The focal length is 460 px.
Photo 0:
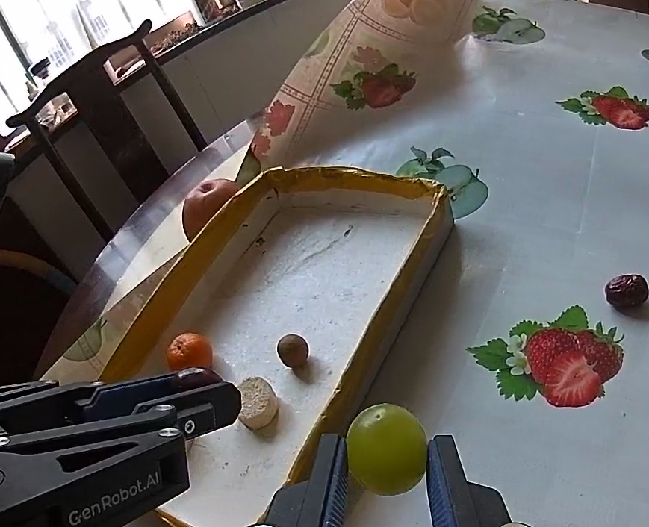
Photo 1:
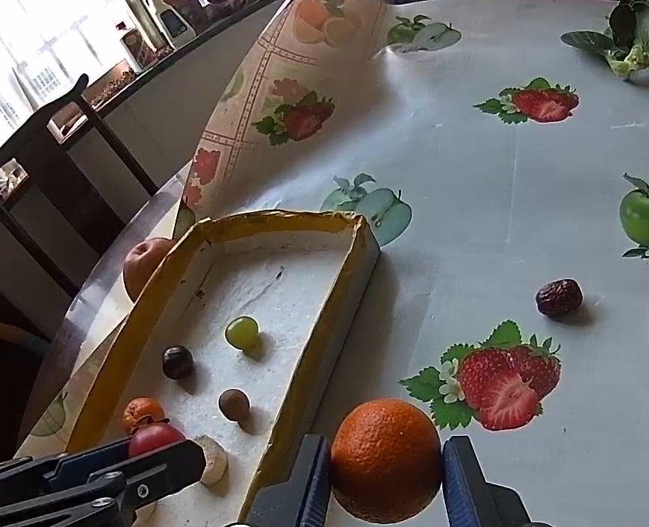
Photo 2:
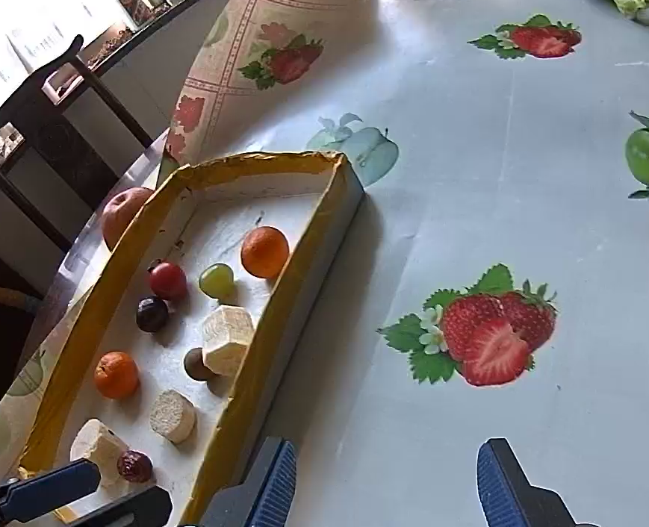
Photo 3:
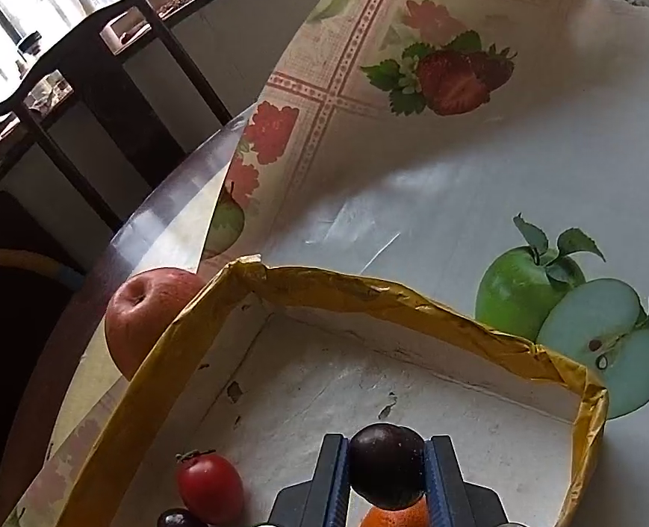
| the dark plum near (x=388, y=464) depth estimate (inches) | 4.4 |
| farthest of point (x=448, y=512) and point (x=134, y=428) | point (x=134, y=428) |
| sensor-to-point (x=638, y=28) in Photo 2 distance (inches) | 11.6 |
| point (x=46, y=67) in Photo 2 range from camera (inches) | 38.8 |
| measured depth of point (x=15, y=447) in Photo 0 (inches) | 3.9 |
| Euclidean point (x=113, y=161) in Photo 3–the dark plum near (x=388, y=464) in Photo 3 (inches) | 42.8 |
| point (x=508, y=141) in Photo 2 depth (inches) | 11.5 |
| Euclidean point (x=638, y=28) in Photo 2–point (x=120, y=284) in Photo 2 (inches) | 19.7 |
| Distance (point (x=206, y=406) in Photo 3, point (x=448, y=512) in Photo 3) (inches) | 7.0 |
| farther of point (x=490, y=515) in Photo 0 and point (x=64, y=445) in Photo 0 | point (x=64, y=445) in Photo 0 |
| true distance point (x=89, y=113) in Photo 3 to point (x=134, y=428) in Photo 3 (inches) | 37.9 |
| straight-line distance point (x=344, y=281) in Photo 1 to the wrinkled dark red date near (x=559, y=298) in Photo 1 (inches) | 5.5 |
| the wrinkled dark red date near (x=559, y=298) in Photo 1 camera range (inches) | 9.9 |
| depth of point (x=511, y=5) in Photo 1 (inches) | 17.9 |
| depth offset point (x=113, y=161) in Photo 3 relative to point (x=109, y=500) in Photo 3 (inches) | 32.1 |
